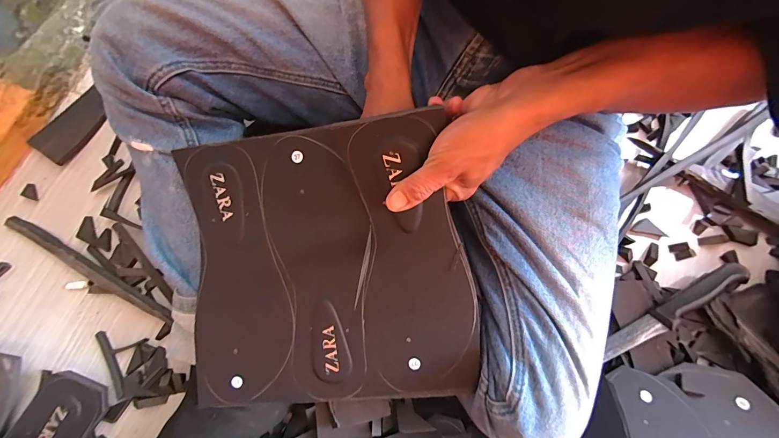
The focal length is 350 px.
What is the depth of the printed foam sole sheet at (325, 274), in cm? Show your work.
Edges: (197, 295), (476, 293)
Physical span ≈ 24.6 cm
Span in pixels = √((476 − 197)² + (295 − 293)²) = 279 px
Depth = focal length × physical span / span in pixels = 350 × 24.6 / 279 = 30.9 cm
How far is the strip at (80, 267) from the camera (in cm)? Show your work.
Edges: (9, 218), (170, 321)
Physical span ≈ 24.4 cm
Span in pixels = √((170 − 9)² + (321 − 218)²) = 191 px
Depth = focal length × physical span / span in pixels = 350 × 24.4 / 191 = 44.7 cm
